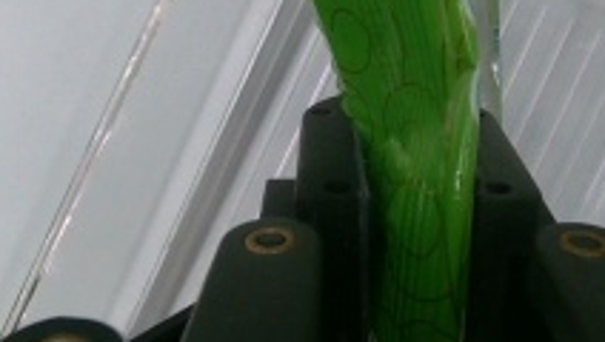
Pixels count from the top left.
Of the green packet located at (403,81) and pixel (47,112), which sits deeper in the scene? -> Pixel (47,112) is further.
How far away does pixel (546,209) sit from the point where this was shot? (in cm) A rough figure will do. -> Approximately 9 centimeters.
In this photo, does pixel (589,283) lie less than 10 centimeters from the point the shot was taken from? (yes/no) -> yes
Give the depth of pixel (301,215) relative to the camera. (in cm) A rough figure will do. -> 8 centimeters or so.
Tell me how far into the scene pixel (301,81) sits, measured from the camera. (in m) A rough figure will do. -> That's 0.23 meters.
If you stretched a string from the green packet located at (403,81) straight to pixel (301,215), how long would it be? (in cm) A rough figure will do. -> About 2 centimeters.
